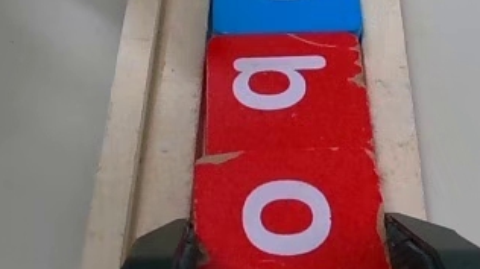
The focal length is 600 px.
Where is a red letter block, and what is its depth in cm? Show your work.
Position in the image: (280, 91)
Edge pixels: (205, 94), (365, 90)
Size in the image = √((365 - 205)² + (94 - 90)²) = 160 px
Actual size ≈ 3.1 cm
Distance from the camera = focal length × actual size / size in the image = 600 × 3.1 / 160 = 11.6 cm
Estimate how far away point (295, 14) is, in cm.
12.7
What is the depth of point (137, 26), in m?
0.135
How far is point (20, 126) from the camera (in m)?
0.127
